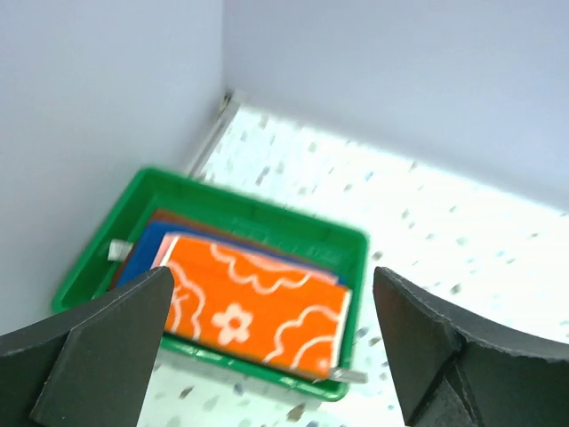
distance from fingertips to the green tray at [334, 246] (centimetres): 42.9
